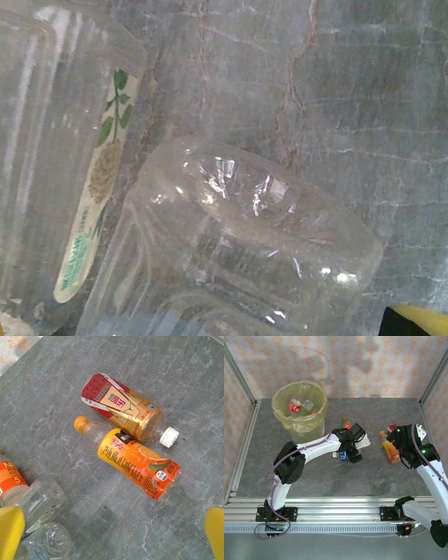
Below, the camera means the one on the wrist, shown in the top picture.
Input: Give the depth of the green-and-white label located at (102, 175) relative to the camera.
[1] 270 millimetres [2] 1211 millimetres [3] 572 millimetres [4] 128 millimetres
Output: [4]
Input: Give the depth of the spot at (181, 50) relative to the camera.
[1] 82 millimetres [2] 156 millimetres
Output: [2]
Input: Give the depth of the spot at (112, 151) relative to the camera.
[1] 71 millimetres [2] 238 millimetres [3] 130 millimetres
Output: [3]
Input: Give the depth of the spot at (401, 297) relative to the camera.
[1] 155 millimetres [2] 670 millimetres [3] 74 millimetres [4] 322 millimetres
Output: [1]
Input: Give the depth of the spot at (228, 25) relative to the camera.
[1] 155 millimetres [2] 327 millimetres [3] 74 millimetres
Output: [1]
